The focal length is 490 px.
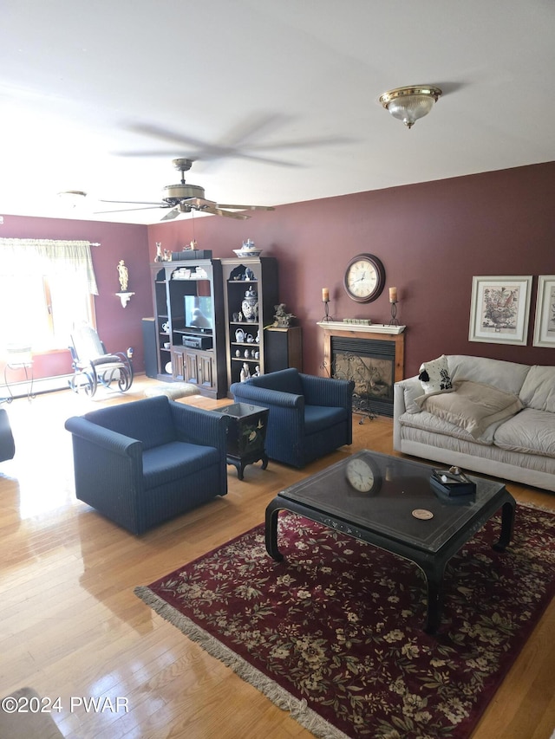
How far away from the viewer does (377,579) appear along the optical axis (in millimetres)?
2650

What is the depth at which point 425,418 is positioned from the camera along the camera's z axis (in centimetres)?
411

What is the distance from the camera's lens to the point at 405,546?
227 centimetres

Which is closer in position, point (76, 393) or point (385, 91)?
point (385, 91)

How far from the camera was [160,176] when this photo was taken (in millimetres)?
4395

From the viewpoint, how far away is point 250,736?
1.77 meters

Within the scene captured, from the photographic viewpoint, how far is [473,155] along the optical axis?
12.6 ft

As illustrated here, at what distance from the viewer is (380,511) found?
2.55 m

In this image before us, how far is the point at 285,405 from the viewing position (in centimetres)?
402

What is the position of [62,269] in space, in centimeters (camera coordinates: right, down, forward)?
(-311, -144, 710)

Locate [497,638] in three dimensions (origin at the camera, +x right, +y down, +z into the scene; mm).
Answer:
(992, 1214, 2213)

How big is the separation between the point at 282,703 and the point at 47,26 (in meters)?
2.71

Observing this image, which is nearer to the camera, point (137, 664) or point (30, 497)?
point (137, 664)

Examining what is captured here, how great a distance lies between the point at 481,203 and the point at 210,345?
385cm

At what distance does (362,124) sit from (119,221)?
552cm

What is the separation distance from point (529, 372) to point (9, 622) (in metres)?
4.15

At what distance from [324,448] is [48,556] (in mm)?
2303

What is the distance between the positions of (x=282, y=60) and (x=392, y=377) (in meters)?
3.81

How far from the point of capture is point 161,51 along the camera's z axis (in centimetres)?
202

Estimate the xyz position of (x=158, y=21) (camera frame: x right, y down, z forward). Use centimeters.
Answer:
(-44, -127, 179)

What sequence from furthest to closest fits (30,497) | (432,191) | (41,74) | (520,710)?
(432,191)
(30,497)
(41,74)
(520,710)

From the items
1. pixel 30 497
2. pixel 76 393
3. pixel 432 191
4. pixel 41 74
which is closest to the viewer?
pixel 41 74

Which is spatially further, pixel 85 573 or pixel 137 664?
pixel 85 573
